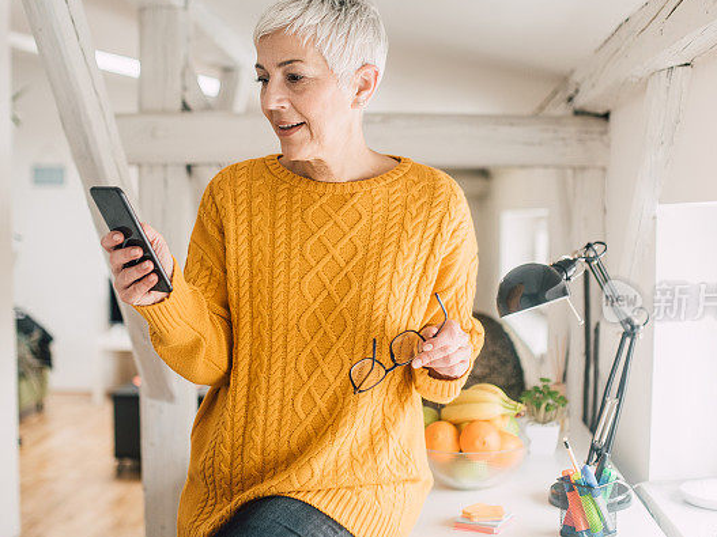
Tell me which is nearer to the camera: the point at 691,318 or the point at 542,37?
the point at 691,318

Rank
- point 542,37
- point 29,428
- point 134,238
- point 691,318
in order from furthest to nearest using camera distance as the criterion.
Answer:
point 29,428, point 542,37, point 691,318, point 134,238

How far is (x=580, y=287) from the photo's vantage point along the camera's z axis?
2509 mm

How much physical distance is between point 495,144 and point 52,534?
8.10ft

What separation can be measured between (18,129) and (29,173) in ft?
1.14

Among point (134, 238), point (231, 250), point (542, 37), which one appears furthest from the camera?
point (542, 37)

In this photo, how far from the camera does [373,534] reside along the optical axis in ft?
4.43

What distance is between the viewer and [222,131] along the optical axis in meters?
2.34

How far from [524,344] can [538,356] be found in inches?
7.2

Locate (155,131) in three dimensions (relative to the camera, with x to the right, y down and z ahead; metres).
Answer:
(-0.56, -0.38, 2.34)

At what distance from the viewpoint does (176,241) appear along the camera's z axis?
232 centimetres

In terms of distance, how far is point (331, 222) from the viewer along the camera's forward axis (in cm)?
144

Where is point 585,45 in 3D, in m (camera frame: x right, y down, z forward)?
(0.59, -0.58, 2.20)

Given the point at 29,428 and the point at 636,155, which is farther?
the point at 29,428

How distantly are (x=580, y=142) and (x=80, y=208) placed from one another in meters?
5.22

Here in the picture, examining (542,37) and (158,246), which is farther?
(542,37)

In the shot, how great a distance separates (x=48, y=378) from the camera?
6.40m

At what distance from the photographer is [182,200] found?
2.37 metres

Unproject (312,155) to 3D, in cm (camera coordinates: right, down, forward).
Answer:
(-8, -19, 138)

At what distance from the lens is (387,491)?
4.58 ft

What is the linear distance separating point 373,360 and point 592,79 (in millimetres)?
1161

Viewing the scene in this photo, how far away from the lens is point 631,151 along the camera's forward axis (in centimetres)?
214

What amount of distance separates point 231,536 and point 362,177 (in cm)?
65
